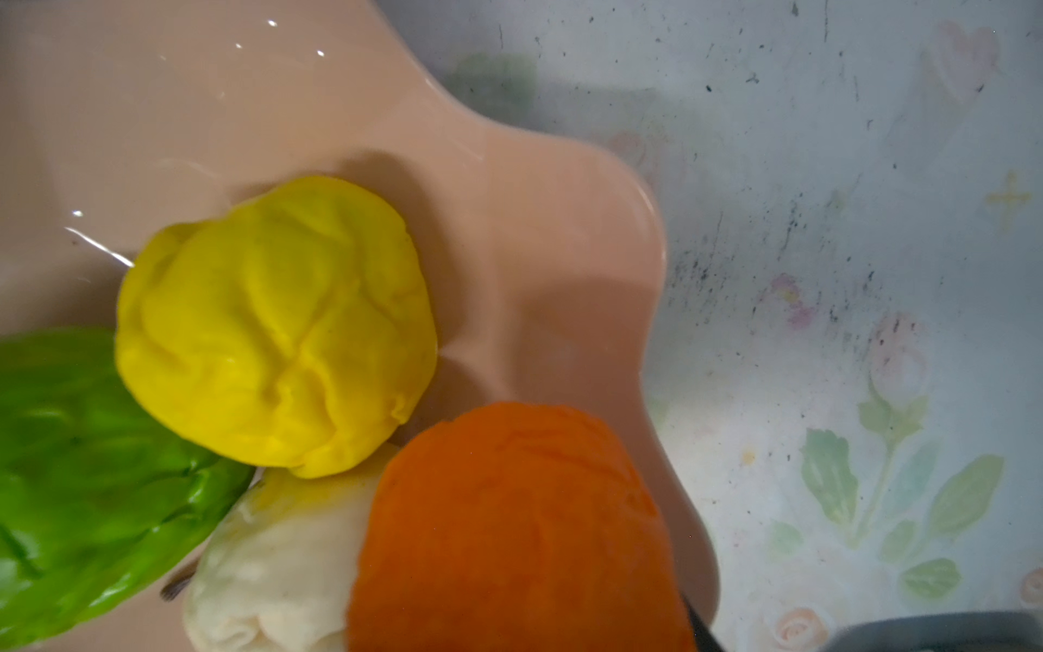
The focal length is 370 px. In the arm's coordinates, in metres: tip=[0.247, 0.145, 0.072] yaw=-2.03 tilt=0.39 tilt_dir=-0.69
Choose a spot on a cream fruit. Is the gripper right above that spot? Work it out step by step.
Cream fruit: pixel (271, 564)
Where the gripper would land: (512, 453)
Error right in the image: about -0.061 m
Error up in the image: about 0.002 m
Image right, in the arm's axes = (cos(yaw), sin(yaw)) = (cos(-2.03), sin(-2.03)) = (-0.443, -0.896)
Image up, in the arm's axes = (-sin(yaw), cos(yaw)) = (0.896, -0.443)
Move = error right * image right + error up * image up = -0.061 * (-0.443, -0.896) + 0.002 * (0.896, -0.443) = (0.029, 0.054) m
Target = tip + move = (0.247, 0.145) + (0.029, 0.054) = (0.276, 0.199) m
Distance to move = sqrt(0.029^2 + 0.054^2) = 0.061 m
Lined up (within 0.02 m)? 0.061 >= 0.02, so no
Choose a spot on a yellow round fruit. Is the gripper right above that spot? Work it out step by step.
Yellow round fruit: pixel (276, 321)
Where the gripper would land: (512, 453)
Error right in the image: about -0.050 m
Error up in the image: about 0.057 m
Image right, in the arm's axes = (cos(yaw), sin(yaw)) = (cos(-2.03), sin(-2.03)) = (-0.443, -0.896)
Image up, in the arm's axes = (-sin(yaw), cos(yaw)) = (0.896, -0.443)
Move = error right * image right + error up * image up = -0.050 * (-0.443, -0.896) + 0.057 * (0.896, -0.443) = (0.073, 0.020) m
Target = tip + move = (0.247, 0.145) + (0.073, 0.020) = (0.320, 0.165) m
Distance to move = sqrt(0.073^2 + 0.020^2) = 0.076 m
Lined up (within 0.02 m)? 0.076 >= 0.02, so no
